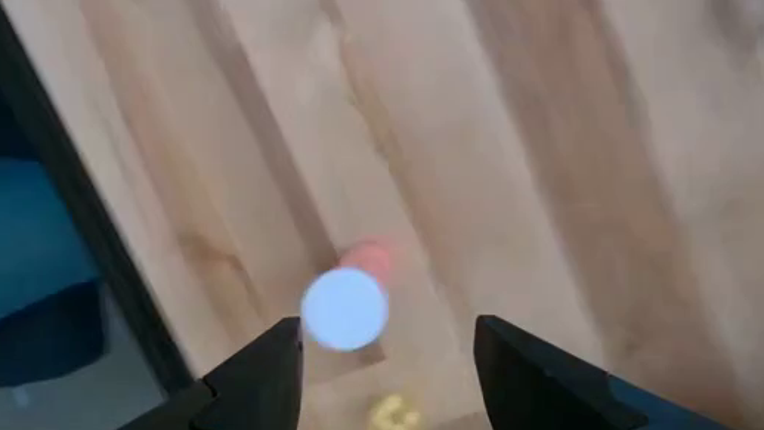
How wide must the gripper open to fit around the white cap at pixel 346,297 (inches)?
1.1 inches
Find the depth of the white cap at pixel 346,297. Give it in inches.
6.0 inches
